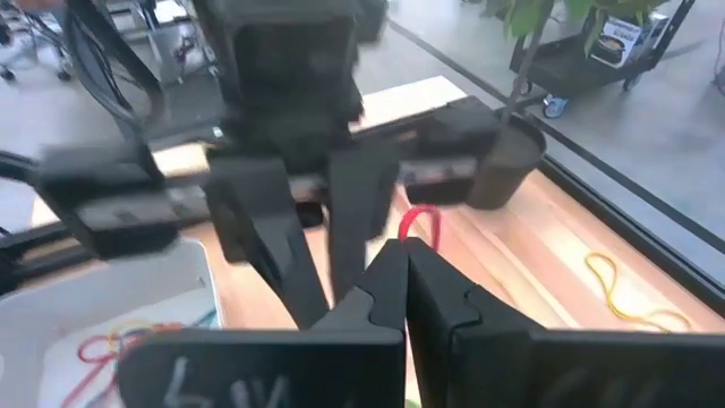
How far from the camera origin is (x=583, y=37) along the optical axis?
2.024 metres

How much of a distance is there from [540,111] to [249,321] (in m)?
2.051

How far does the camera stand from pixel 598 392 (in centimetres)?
3.6

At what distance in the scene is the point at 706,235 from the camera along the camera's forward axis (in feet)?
4.720

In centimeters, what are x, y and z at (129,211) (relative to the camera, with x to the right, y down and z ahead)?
(-9.4, 0.4, 14.9)

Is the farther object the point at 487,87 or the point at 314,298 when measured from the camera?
the point at 487,87

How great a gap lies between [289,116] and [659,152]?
221.1 centimetres

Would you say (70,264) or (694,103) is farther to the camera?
(694,103)

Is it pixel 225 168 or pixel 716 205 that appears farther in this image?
pixel 716 205

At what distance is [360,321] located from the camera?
6.2cm

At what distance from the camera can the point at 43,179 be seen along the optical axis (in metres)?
0.123

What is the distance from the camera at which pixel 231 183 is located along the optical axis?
0.134 metres

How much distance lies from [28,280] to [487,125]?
0.541 meters

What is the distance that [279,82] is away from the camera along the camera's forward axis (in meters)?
0.151

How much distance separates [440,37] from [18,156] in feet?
8.924

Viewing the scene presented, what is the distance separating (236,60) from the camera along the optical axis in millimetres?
137

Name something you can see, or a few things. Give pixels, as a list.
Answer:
- band [416, 219]

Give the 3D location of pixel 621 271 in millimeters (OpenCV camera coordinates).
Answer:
(323, 85, 452)
